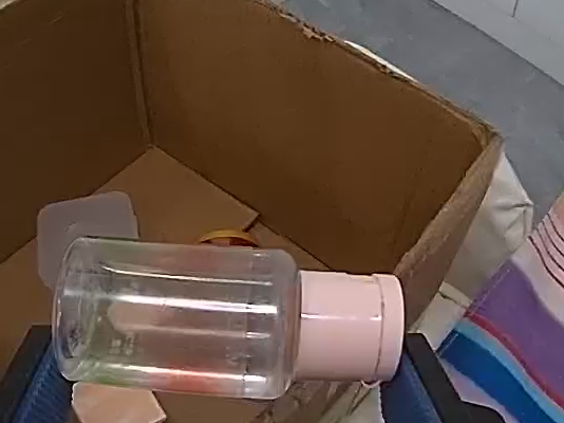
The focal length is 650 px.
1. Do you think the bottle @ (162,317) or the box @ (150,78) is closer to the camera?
The bottle.
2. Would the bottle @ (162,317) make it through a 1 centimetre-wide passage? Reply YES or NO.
NO.
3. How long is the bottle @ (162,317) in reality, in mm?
61 millimetres.
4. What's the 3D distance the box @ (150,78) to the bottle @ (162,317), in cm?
43.1 centimetres.
